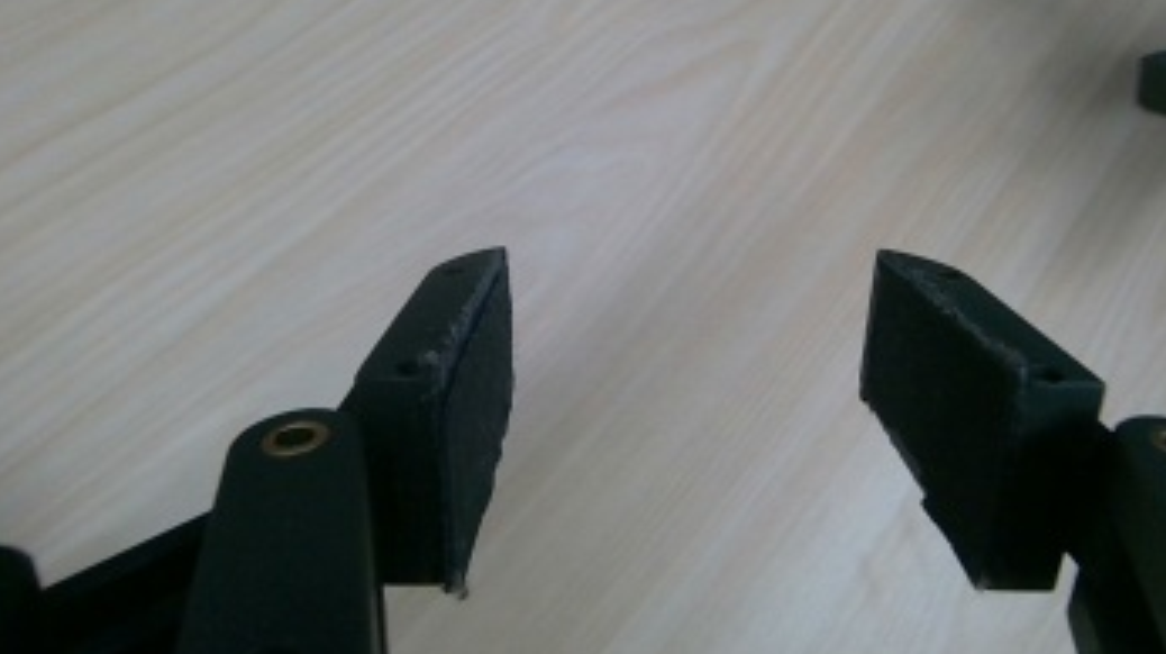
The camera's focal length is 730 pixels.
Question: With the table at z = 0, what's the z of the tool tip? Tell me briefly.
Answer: The tool tip's height over the table is 10.5cm.

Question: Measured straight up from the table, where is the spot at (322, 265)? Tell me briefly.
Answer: Relative to the table, the height of the spot at (322, 265) is 0.0cm.

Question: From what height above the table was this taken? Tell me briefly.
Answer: The lens's height over the table is 20.9cm.

